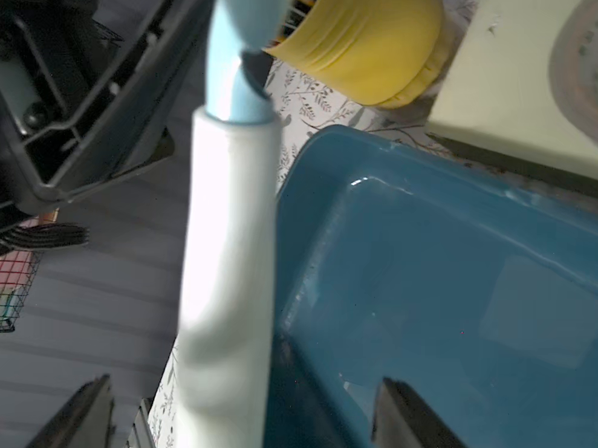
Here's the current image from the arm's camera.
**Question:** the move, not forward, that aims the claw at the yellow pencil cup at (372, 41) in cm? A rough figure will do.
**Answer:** Right: 9 cm, up: 3 cm

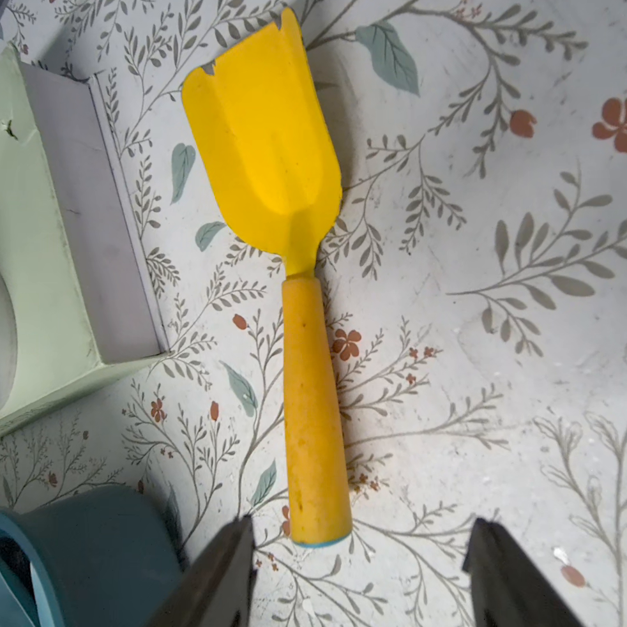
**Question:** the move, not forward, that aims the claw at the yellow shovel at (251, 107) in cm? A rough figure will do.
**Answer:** Left: 5 cm, up: 7 cm

